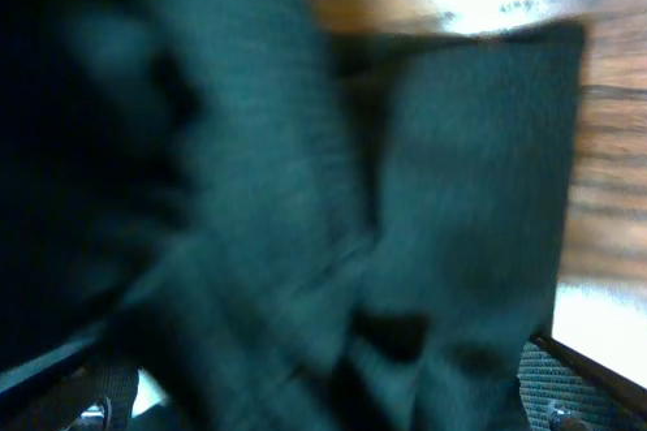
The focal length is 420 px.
If I want the jaws centered on the dark cloth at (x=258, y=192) vertically in the wrist view, how far up or down do I go?
1) down: 1.0 inches
2) up: 1.0 inches
Answer: 2
How far should the end effector advance along its axis to be level with the dark cloth?
1) 0.9 inches
2) 1.4 inches
Answer: 2
Which way is the dark cloth from the fingertips, left or right, and how far (inches)?
Answer: Left: 0.8 inches
